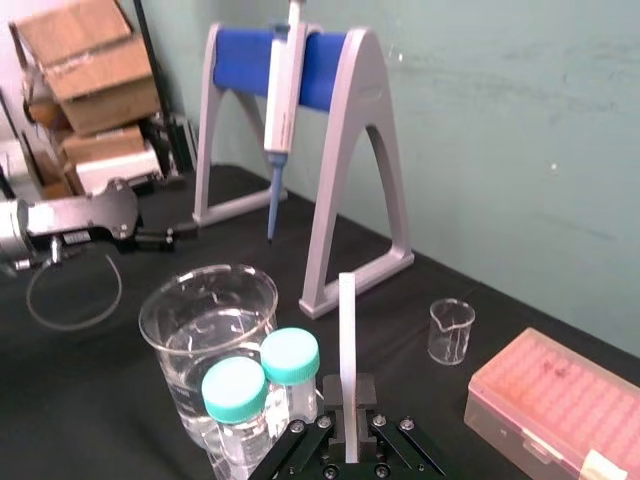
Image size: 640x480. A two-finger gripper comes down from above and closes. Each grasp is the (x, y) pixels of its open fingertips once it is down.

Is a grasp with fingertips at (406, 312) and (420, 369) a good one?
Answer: No

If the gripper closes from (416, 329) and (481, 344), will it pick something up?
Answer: Yes

